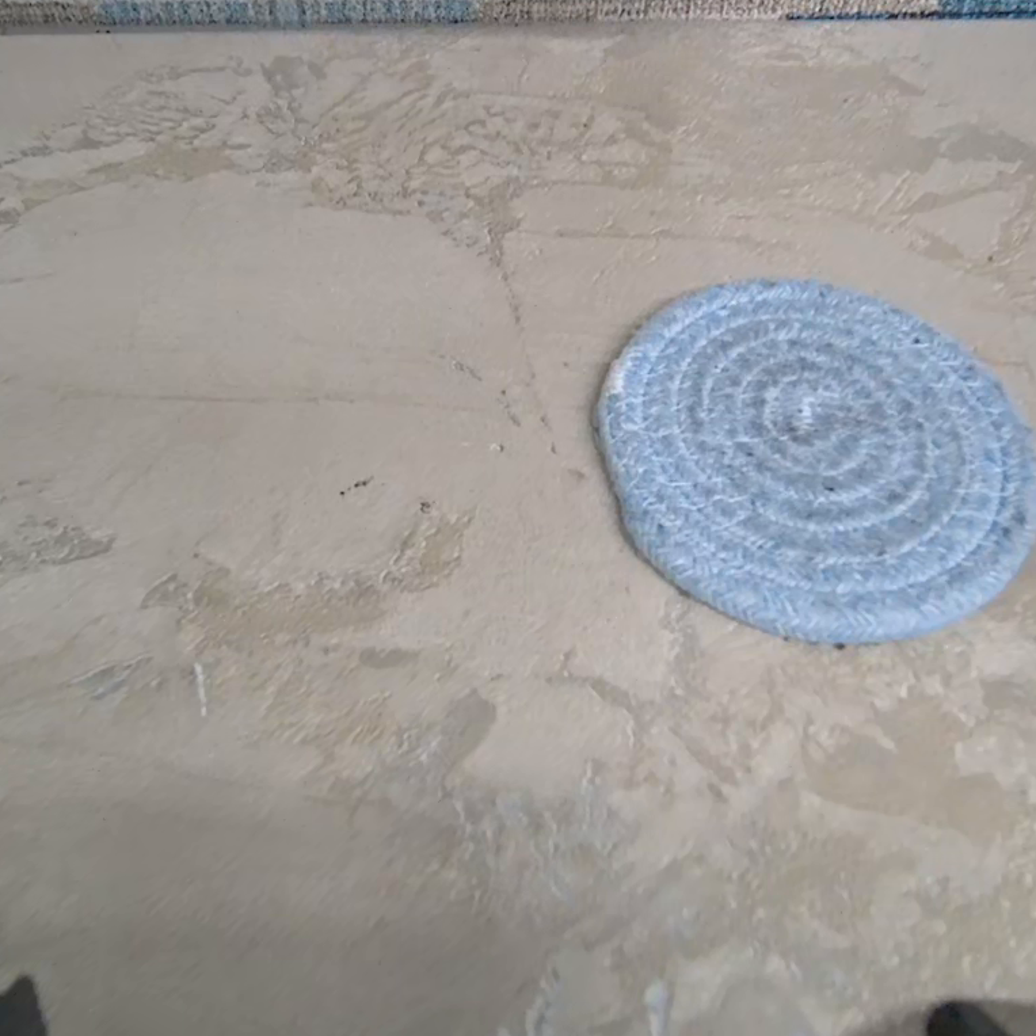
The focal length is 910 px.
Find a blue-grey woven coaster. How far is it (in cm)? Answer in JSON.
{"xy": [814, 442], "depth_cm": 22.1}
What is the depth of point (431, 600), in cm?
20.2
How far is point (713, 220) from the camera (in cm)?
28.2
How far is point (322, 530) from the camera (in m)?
0.21
